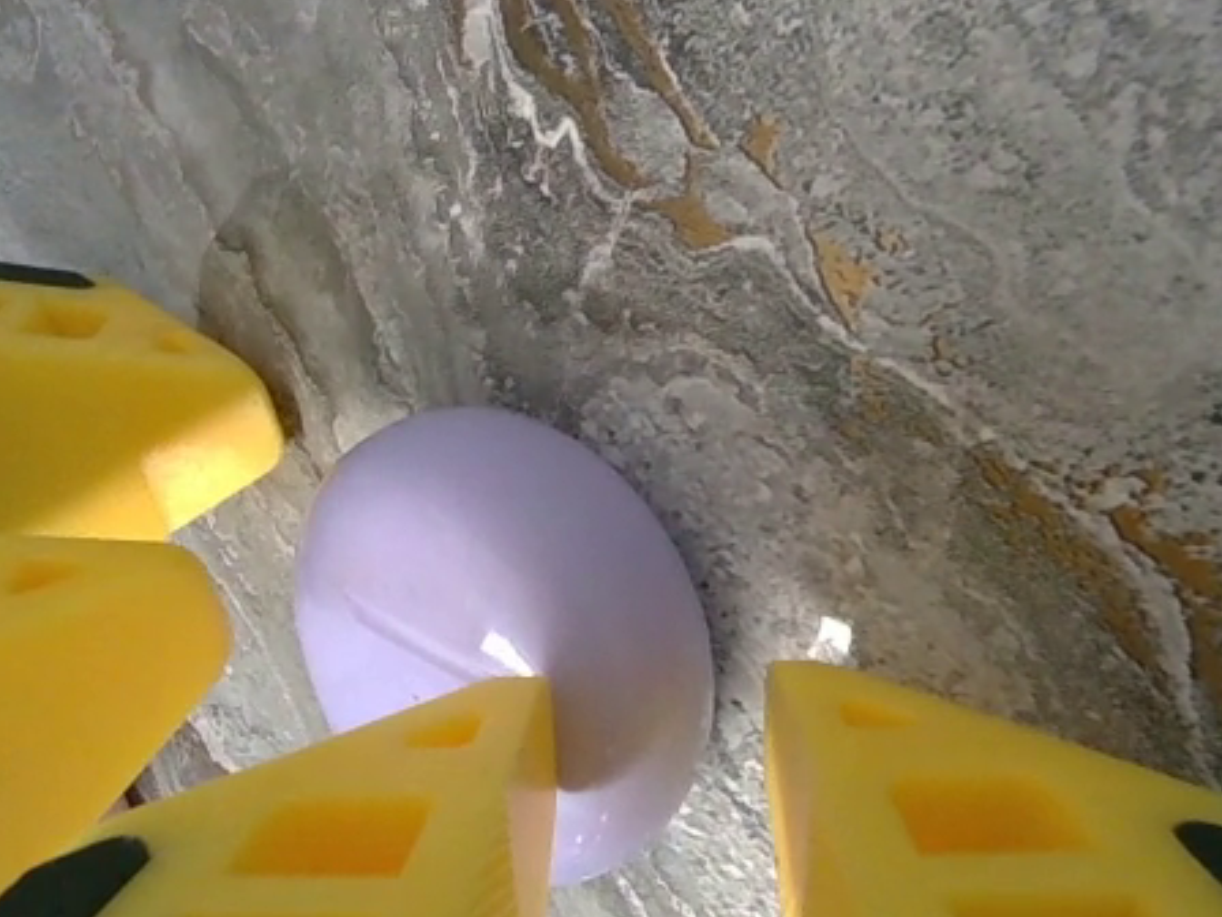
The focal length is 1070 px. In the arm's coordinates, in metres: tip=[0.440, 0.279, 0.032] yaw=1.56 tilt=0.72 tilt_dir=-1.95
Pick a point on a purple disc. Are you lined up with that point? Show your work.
Purple disc: pixel (475, 549)
Spot straight below the gripper: (668, 708)
Error right in the picture ≈ -0.018 m
Error up in the picture ≈ 0.012 m
Picture right, in the arm's axes = (cos(yaw), sin(yaw)) = (cos(1.56), sin(1.56)) = (0.011, 1.000)
Picture up, in the arm's axes = (-sin(yaw), cos(yaw)) = (-1.000, 0.011)
Move = error right × picture right + error up × picture up = -0.018 × (0.011, 1.000) + 0.012 × (-1.000, 0.011) = (-0.012, -0.018) m
Target = tip + move = (0.440, 0.279) + (-0.012, -0.018) = (0.428, 0.261) m
Distance to move = √((-0.012)² + (-0.018)²) = 0.022 m
Lined up (within 0.02 m)? 0.022 ≥ 0.02, so no
